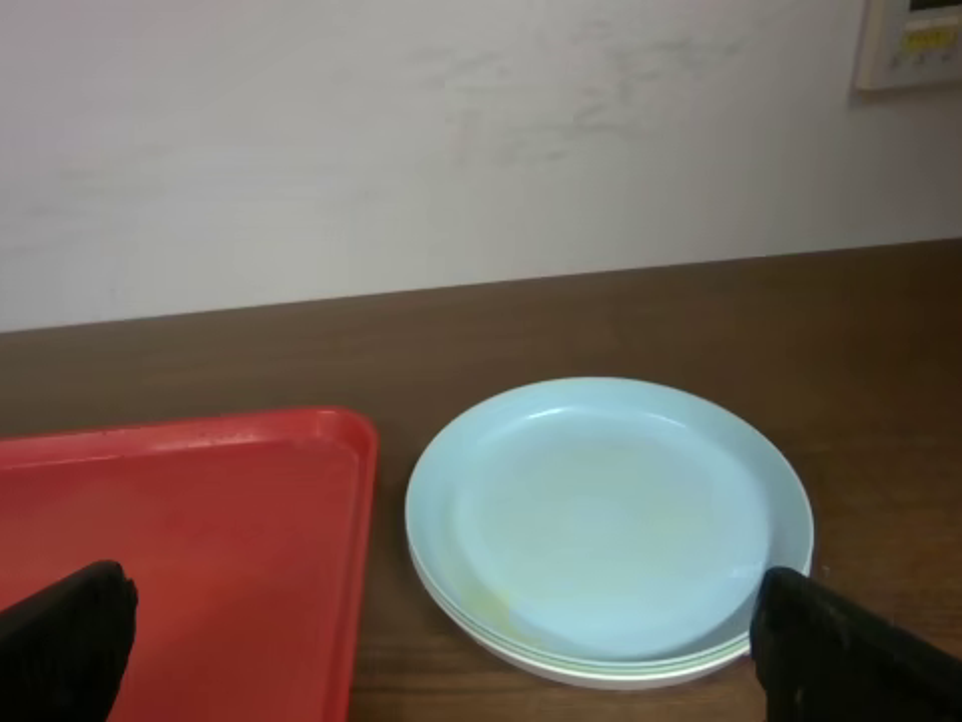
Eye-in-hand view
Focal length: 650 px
Prompt: For alignment with the red tray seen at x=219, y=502, what lateral step should the arm take?
Response: Probably 5.2 in left.

Prompt: How far must I push the gripper forward so the fingertips line up with the red tray?
Response: 9.5 in more.

